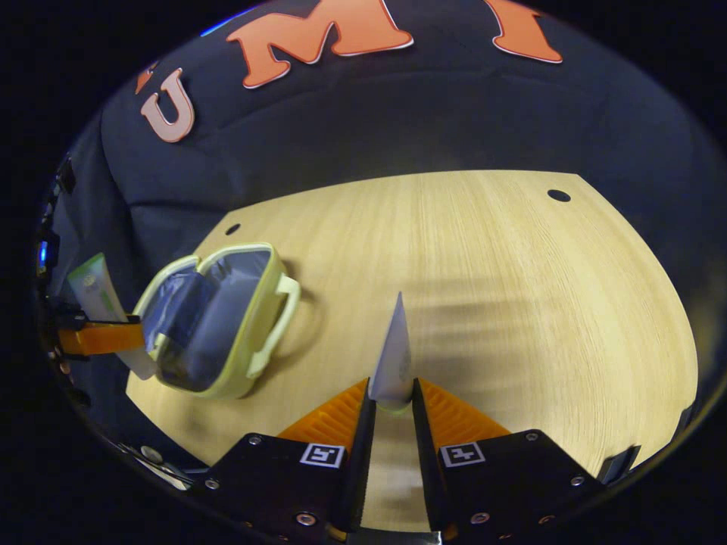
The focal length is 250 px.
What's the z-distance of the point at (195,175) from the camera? 59.9 centimetres
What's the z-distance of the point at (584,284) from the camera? 24.6 centimetres
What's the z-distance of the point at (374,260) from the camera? 40.3 centimetres
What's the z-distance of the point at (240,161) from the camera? 56.5 centimetres
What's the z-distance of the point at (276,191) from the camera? 67.5 centimetres
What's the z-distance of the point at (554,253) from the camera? 30.1 centimetres
